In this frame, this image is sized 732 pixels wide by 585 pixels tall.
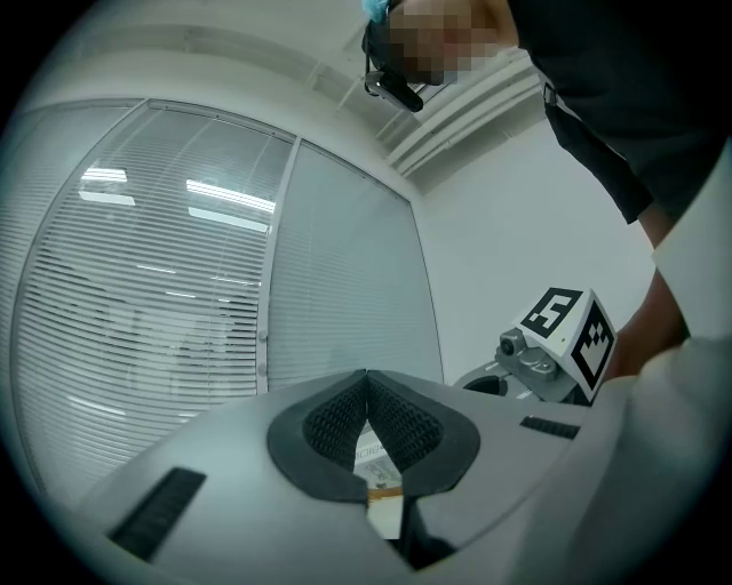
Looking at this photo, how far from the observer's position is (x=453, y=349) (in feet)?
3.81

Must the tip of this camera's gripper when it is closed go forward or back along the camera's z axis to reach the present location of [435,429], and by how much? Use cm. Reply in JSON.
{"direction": "back", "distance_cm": 5.3}

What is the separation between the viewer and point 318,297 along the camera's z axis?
27.99 inches

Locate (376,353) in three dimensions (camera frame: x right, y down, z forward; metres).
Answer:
(0.044, 0.302, 0.810)

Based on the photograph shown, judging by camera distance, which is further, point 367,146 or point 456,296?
point 367,146

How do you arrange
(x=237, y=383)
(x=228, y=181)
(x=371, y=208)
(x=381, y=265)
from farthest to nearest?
(x=371, y=208)
(x=381, y=265)
(x=228, y=181)
(x=237, y=383)

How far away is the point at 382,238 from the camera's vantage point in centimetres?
111.1

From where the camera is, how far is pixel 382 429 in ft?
0.27

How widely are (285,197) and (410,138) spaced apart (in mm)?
1480

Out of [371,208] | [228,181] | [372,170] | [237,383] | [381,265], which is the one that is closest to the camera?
[237,383]

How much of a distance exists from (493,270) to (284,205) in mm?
1365

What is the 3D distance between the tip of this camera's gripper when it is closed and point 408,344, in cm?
93.2

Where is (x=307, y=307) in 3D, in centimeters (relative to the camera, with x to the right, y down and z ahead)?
(-24.3, 6.5, 66.7)

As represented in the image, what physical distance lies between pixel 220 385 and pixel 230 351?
0.379 feet

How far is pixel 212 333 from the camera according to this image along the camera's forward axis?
43.2cm

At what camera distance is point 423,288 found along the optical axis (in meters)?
1.25

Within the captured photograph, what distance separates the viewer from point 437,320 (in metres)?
1.22

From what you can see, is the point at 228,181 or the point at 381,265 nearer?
the point at 228,181

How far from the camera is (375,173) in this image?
1.35 meters

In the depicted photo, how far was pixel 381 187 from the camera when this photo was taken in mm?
1333

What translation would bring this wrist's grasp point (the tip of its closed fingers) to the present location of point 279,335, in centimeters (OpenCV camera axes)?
(-32.5, 10.4, 46.0)

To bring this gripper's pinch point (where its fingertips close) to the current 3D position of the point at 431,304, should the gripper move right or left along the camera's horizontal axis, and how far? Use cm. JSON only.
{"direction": "right", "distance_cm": 47.8}

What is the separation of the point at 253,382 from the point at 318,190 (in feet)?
3.23

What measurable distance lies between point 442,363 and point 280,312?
1.10 meters

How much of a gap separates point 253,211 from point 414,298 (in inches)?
40.79

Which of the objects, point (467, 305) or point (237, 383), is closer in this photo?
point (237, 383)

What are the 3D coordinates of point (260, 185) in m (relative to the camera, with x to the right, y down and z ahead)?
(-0.515, -0.510, 0.669)
